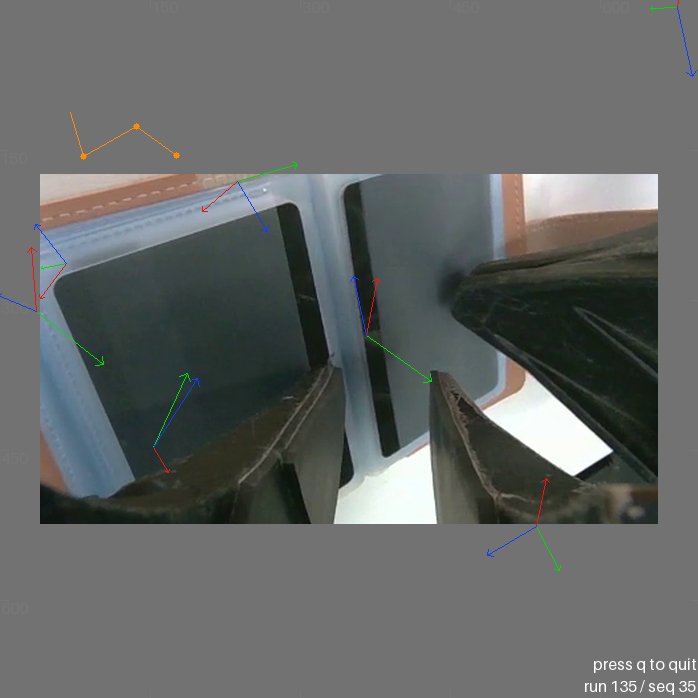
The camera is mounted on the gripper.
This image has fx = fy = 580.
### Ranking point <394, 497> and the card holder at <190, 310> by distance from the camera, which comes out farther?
Point <394, 497>.

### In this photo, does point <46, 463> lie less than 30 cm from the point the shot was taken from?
Yes.

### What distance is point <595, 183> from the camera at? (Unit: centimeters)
Roughly 20.3 cm.

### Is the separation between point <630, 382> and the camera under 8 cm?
No.

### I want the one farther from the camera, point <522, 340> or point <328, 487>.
Point <522, 340>.

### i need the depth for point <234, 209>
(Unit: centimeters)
Roughly 13.6 cm.

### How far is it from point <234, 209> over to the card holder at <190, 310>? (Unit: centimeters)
Roughly 2.6 cm.

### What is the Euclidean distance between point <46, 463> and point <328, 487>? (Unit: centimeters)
Roughly 6.2 cm.

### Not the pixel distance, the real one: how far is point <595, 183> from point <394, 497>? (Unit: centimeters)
Roughly 13.6 cm.

